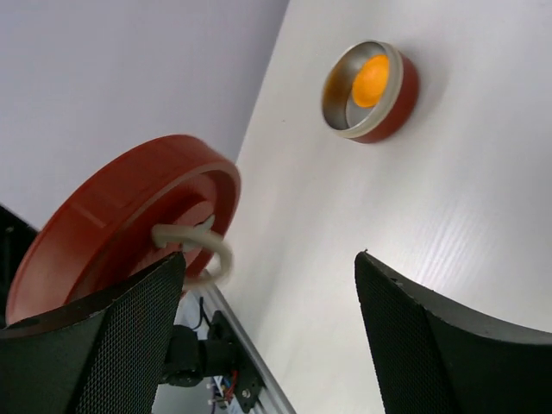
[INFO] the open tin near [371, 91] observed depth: 0.397 m
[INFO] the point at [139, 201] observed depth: 0.111 m
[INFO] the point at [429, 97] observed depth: 0.374 m
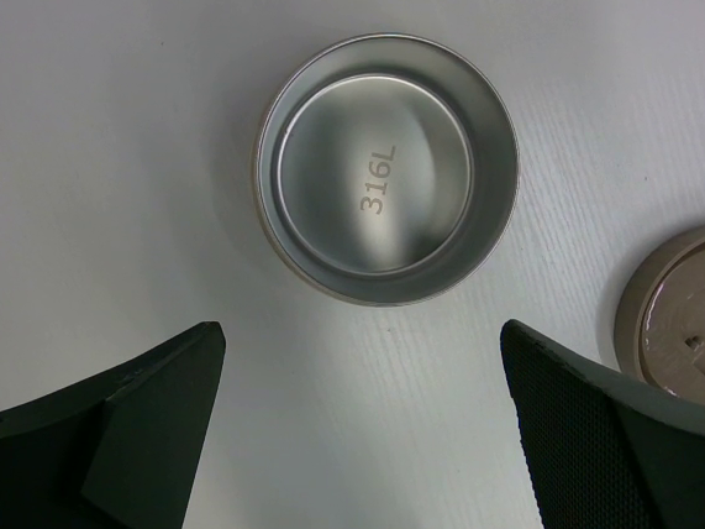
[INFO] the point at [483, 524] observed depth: 0.285 m
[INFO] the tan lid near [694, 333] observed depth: 0.267 m
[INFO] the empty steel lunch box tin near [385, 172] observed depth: 0.242 m
